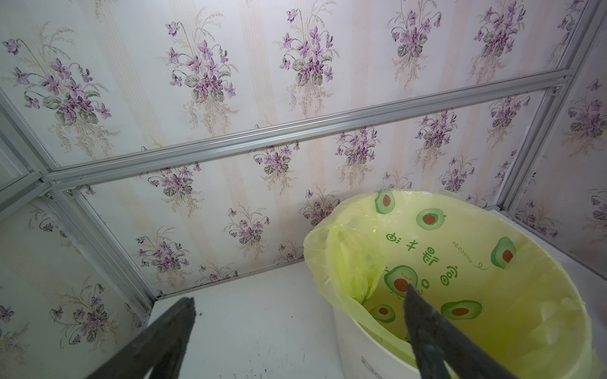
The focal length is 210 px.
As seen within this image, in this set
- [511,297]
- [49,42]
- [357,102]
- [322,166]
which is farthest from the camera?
[322,166]

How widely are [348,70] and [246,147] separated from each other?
272mm

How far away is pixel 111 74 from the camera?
0.363 meters

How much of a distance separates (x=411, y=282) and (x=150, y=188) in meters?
0.555

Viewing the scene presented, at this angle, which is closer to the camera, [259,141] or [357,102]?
[259,141]

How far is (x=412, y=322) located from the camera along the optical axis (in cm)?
8.4

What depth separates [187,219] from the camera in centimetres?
50.8

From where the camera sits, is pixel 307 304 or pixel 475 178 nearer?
pixel 307 304

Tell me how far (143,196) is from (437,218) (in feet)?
1.886

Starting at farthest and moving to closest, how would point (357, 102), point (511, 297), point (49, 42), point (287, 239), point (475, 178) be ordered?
point (475, 178) → point (287, 239) → point (357, 102) → point (49, 42) → point (511, 297)

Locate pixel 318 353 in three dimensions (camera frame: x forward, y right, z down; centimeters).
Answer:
(45.1, 4.0, 33.1)

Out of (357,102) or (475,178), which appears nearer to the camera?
(357,102)

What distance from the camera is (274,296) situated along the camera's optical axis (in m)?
0.564

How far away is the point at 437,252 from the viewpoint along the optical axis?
36.2 centimetres

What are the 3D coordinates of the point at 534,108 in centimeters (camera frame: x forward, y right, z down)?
(60.7, 67.1, -21.0)

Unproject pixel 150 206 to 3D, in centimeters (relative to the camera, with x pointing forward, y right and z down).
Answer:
(47.1, -33.2, 4.1)

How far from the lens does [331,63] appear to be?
0.448 m

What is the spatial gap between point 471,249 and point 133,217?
650 mm

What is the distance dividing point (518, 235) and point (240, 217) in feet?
1.679

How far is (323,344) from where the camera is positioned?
46.2 centimetres

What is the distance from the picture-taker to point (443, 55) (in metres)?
0.494

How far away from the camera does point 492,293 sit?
301mm

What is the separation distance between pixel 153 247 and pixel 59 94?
13.11 inches
